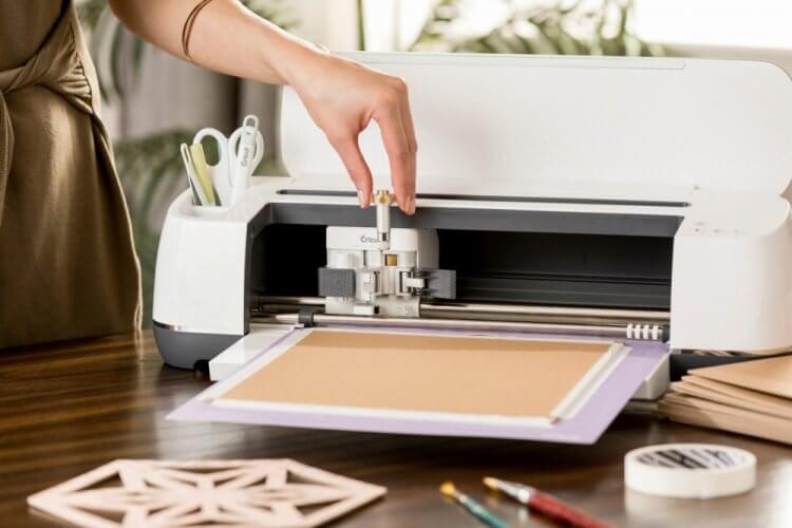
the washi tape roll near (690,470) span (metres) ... 0.10
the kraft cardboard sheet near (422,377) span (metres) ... 0.35
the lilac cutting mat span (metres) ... 0.36
